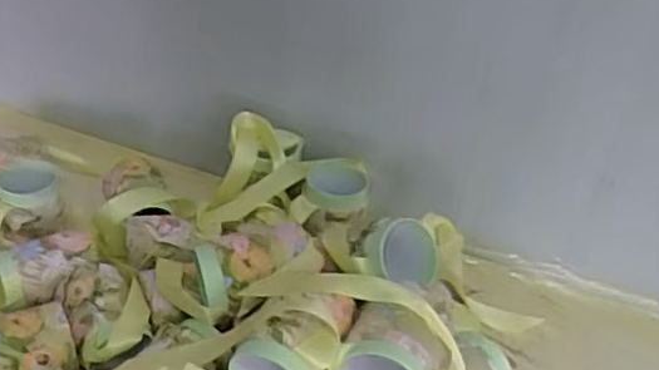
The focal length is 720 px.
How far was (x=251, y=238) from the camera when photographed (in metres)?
0.629

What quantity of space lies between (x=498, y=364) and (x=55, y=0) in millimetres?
586

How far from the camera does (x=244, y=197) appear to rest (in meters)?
0.769

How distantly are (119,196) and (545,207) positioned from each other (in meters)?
0.486

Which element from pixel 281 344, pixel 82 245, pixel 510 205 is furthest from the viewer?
pixel 510 205

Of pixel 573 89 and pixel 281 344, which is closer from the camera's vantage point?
pixel 281 344

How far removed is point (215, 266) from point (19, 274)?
0.673 ft

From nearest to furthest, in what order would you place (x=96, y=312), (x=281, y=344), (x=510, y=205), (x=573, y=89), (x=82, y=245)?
(x=281, y=344), (x=96, y=312), (x=82, y=245), (x=573, y=89), (x=510, y=205)

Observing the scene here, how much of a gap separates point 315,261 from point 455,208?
0.345 metres

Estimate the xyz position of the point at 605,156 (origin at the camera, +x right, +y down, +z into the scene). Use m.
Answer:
(0.284, -0.027, 0.831)

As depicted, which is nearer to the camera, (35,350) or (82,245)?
(35,350)

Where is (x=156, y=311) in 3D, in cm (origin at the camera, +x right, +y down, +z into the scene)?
(-15.9, 11.6, 64.3)

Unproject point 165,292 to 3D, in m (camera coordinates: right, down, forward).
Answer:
(-0.149, 0.097, 0.636)

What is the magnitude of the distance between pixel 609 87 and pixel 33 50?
0.649m

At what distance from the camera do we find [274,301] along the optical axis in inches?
22.44

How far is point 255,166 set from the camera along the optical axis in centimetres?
80.9

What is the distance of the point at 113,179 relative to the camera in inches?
30.92

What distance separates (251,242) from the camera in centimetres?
62.3

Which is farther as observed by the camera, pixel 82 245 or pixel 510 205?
pixel 510 205

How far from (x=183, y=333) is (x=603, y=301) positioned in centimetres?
46.4

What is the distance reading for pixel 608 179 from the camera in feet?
2.782

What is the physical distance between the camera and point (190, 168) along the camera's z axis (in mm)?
945

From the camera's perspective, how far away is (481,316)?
780mm
